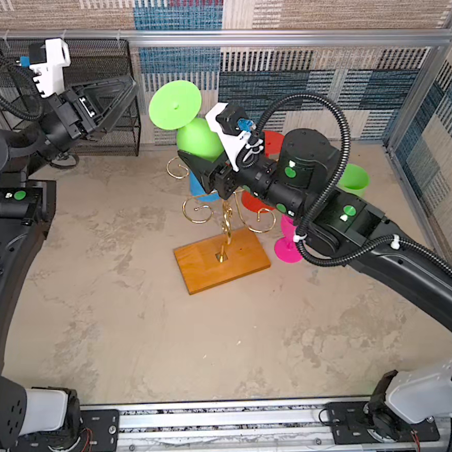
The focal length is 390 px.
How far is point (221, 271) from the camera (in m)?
0.979
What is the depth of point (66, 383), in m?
0.814
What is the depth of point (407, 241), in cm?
46.4
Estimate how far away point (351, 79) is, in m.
1.097
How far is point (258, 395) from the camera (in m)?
0.791
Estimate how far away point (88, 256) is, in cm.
99.0
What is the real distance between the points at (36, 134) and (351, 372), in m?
0.769
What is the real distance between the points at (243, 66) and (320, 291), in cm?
61.2
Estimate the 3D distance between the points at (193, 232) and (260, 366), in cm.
36.1
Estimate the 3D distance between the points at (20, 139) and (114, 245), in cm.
57.4
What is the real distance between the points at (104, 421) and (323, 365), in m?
0.459
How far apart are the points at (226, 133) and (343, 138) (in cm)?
14.6
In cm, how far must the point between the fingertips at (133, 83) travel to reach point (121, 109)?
4.2
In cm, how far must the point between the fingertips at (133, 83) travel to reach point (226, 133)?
14.4
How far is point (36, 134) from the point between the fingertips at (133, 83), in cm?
14.4
